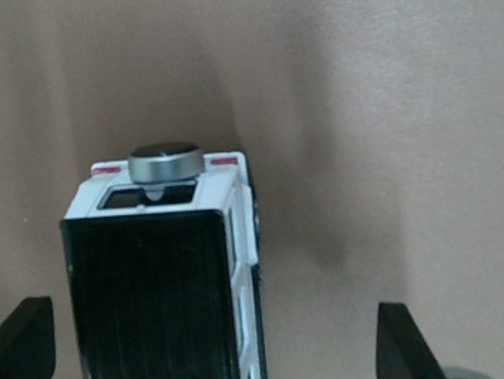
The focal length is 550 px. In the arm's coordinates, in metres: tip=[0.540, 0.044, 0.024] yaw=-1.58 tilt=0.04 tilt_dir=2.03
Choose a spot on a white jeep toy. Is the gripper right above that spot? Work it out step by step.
White jeep toy: at (171, 326)
Where the gripper would land: (220, 315)
Gap right in the image ~ -0.009 m
Gap up in the image ~ 0.011 m
Image right, in the arm's axes = (cos(yaw), sin(yaw)) = (cos(-1.58), sin(-1.58)) = (-0.009, -1.000)
Image up, in the arm's axes = (-sin(yaw), cos(yaw)) = (1.000, -0.009)
Move = gap right * image right + gap up * image up = -0.009 * (-0.009, -1.000) + 0.011 * (1.000, -0.009) = (0.011, 0.009) m
New position = tip + move = (0.540, 0.044) + (0.011, 0.009) = (0.551, 0.053) m
Distance to move = sqrt(0.011**2 + 0.009**2) = 0.014 m
Lined up (within 0.02 m)? 0.014 < 0.02, so yes
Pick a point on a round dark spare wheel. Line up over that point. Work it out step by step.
Round dark spare wheel: at (165, 160)
Where the gripper would land: (220, 315)
Gap right in the image ~ -0.012 m
Gap up in the image ~ 0.049 m
Image right, in the arm's axes = (cos(yaw), sin(yaw)) = (cos(-1.58), sin(-1.58)) = (-0.009, -1.000)
Image up, in the arm's axes = (-sin(yaw), cos(yaw)) = (1.000, -0.009)
Move = gap right * image right + gap up * image up = -0.012 * (-0.009, -1.000) + 0.049 * (1.000, -0.009) = (0.049, 0.012) m
New position = tip + move = (0.540, 0.044) + (0.049, 0.012) = (0.589, 0.056) m
Distance to move = sqrt(0.049**2 + 0.012**2) = 0.050 m
Lined up before the move (within 0.02 m)? 0.050 >= 0.02, so no
